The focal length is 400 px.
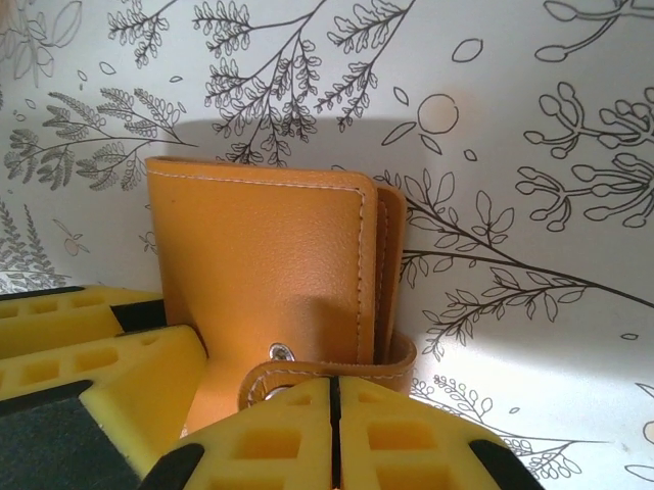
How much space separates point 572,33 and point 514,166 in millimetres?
27

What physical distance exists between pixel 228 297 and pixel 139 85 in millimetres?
73

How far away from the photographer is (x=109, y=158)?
0.464 ft

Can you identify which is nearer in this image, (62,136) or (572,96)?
(572,96)

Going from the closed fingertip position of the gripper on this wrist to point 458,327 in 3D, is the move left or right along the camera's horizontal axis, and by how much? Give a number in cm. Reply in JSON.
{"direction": "right", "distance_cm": 3.2}

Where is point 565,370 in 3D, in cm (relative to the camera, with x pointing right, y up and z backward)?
(5.7, -3.0, -9.6)

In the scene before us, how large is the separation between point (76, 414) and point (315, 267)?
2.45 inches

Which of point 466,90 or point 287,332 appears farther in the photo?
point 287,332

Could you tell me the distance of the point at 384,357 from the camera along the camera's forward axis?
107 millimetres

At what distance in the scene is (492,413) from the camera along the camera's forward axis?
108 millimetres

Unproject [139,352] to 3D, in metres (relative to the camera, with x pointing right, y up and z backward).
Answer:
(-0.051, -0.029, -0.106)

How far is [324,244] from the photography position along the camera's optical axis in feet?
0.313

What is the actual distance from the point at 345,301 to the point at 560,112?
61 millimetres

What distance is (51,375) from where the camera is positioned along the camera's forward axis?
10.0 cm

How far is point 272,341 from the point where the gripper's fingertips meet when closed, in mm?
26

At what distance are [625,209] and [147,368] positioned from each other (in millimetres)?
116

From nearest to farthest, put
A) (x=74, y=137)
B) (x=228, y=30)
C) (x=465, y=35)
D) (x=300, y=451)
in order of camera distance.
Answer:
(x=300, y=451), (x=465, y=35), (x=228, y=30), (x=74, y=137)

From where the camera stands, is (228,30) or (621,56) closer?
(621,56)

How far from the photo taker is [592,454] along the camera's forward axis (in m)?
0.100

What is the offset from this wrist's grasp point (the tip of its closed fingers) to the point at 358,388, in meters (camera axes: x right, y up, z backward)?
(0.005, 0.006, 0.010)

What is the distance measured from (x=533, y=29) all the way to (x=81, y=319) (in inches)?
5.71

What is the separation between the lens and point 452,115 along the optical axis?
3.48 inches

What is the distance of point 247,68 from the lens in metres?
0.106

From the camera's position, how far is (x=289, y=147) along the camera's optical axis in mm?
109

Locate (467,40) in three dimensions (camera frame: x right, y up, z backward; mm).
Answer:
(29, 43, -82)

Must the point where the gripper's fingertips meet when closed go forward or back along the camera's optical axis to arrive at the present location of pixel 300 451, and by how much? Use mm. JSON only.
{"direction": "back", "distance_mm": 32}

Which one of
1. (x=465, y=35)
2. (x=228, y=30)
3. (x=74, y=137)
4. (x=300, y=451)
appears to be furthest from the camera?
(x=74, y=137)
